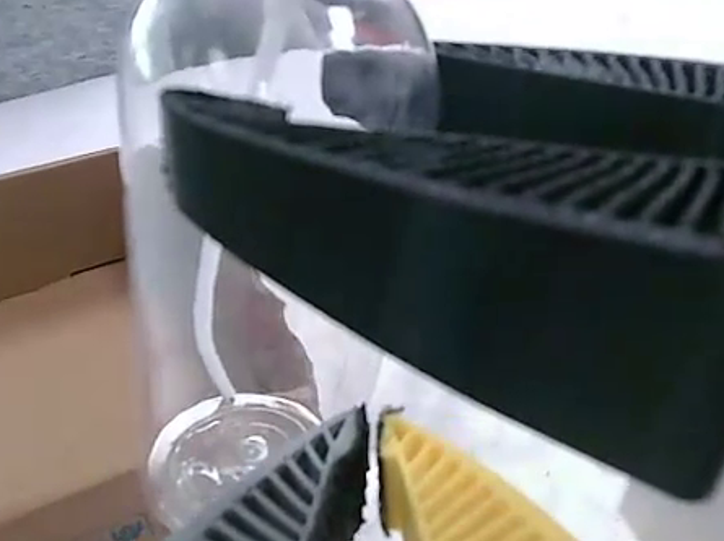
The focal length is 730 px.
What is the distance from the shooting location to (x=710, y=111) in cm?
9.4

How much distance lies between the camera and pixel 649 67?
11.0 centimetres

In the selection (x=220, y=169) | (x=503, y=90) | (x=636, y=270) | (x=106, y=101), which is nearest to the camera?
(x=636, y=270)

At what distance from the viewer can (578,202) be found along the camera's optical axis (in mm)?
63

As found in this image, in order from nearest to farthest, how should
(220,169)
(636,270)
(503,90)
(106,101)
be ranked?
(636,270) → (220,169) → (503,90) → (106,101)

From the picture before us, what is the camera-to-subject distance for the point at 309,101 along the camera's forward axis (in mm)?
112

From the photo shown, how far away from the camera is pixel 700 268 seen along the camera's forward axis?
0.053 metres

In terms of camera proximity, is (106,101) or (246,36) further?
(106,101)

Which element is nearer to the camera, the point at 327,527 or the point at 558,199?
the point at 558,199

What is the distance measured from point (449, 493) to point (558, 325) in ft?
0.183

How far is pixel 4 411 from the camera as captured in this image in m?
0.312

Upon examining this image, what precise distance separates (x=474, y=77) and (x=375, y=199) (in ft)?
0.188

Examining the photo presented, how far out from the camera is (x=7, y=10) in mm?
469

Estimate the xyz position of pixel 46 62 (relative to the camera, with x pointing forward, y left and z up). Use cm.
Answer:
(49.7, 20.1, 13.2)

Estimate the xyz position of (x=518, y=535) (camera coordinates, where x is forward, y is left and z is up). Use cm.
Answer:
(9.8, -2.1, -3.6)

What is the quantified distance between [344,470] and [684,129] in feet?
0.233

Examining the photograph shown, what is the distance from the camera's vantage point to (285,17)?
0.360ft

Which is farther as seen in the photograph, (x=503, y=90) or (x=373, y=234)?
(x=503, y=90)

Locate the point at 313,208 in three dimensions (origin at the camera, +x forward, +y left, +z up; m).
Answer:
(0.075, 0.005, 0.006)

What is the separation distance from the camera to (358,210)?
0.232 feet

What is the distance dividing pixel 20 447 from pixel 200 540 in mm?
234

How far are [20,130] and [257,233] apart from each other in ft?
1.477

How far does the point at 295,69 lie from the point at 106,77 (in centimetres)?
45.8
